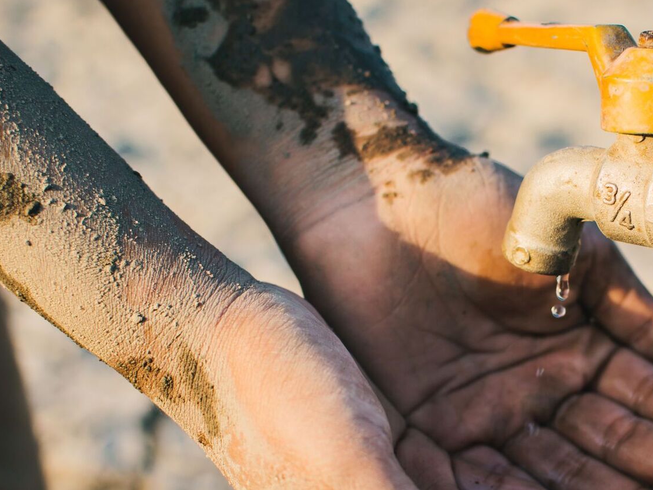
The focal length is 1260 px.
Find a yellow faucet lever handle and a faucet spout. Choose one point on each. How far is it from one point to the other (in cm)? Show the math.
Yellow faucet lever handle: pixel (548, 37), depth ≈ 40.2 cm
Faucet spout: pixel (552, 211), depth ≈ 39.5 cm
Difference across the image ≈ 5.6 cm
Depth difference = 40.2 - 39.5 = 0.7 cm
Distance = √(difference across the image² + depth difference²) = √(5.6² + 0.7²) = 5.6 cm
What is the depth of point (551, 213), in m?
0.40
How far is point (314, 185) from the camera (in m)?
0.47
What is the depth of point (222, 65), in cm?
48.4
